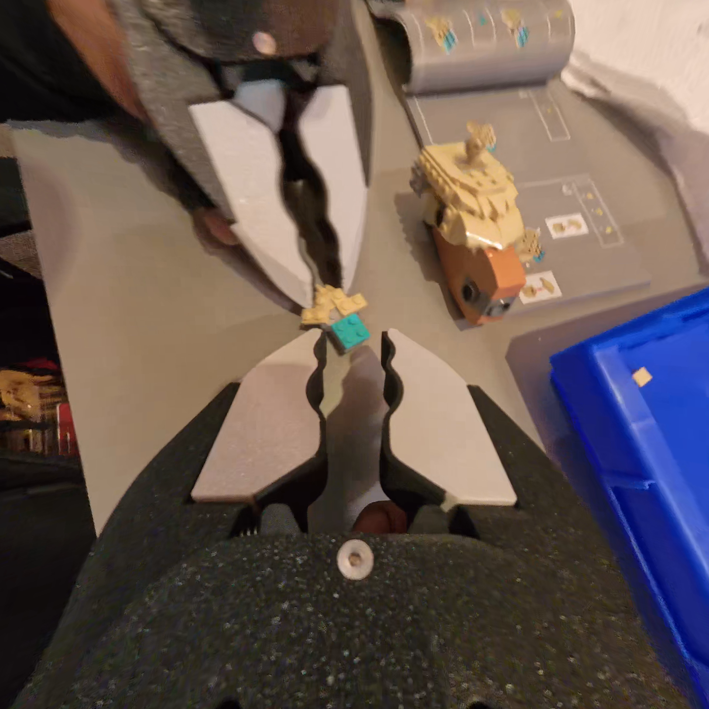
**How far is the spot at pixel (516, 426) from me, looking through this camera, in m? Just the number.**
0.081

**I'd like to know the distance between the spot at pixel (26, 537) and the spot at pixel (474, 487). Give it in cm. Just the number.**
21.4

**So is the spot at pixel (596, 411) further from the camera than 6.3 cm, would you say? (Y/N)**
Y

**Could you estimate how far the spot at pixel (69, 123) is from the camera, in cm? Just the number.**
20.2

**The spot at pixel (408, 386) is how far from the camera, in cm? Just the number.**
9.4

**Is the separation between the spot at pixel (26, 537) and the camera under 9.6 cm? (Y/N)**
N

